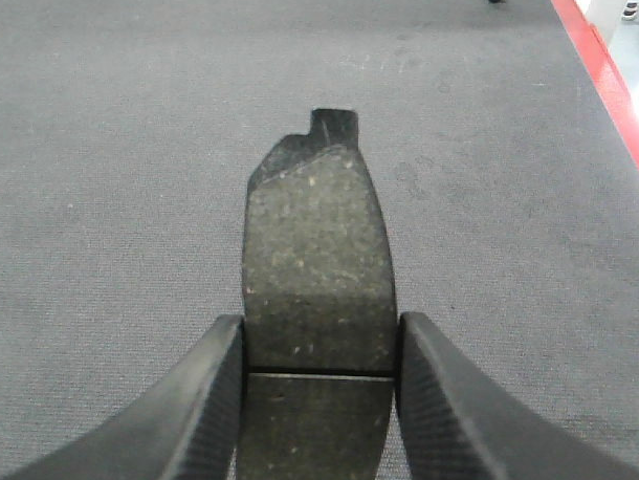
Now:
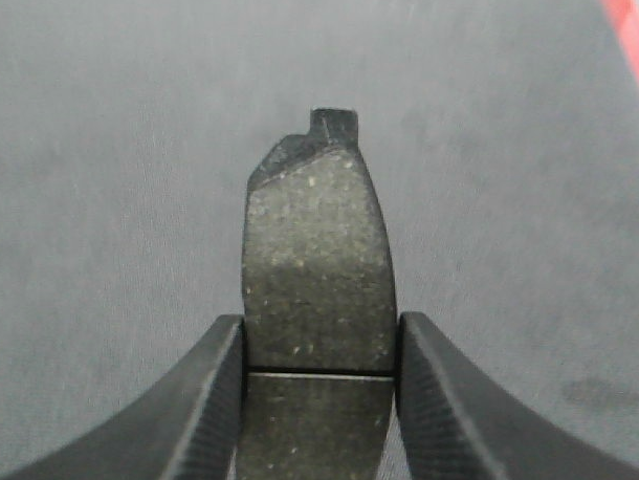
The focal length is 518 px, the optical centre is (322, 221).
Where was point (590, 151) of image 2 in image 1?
[573, 195]
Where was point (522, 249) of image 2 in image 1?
[511, 290]
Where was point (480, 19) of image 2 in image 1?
[464, 75]
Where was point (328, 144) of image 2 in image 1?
moved
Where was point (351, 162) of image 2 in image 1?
moved
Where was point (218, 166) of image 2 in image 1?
[220, 218]
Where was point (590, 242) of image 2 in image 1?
[577, 282]
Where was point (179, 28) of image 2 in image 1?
[184, 92]
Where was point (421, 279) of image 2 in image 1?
hidden
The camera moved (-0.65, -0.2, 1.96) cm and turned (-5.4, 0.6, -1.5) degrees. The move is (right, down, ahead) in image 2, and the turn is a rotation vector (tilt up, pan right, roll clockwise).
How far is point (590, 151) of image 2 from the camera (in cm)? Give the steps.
Same point in image 1: (573, 195)
Lens distortion: small
Corrected for the turn = (573, 195) rotated by (5.4, -0.6, 1.5) degrees = (570, 153)
Disparity in x = 570 - 590 = -20 px
Pixels from centre = 570 - 322 = 248 px
Depth = (focal length * move right - pixels from centre * move ahead) / disparity = (518 * (-0.65) - 248 * 1.96) / (-20) = (-336.7 - 486.08) / (-20) = -822.78 / (-20) = 41.1 cm
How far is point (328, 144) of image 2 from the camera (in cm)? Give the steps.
Same point in image 1: it moved, so can't triangulate
Estimated depth ~ 12.7 cm
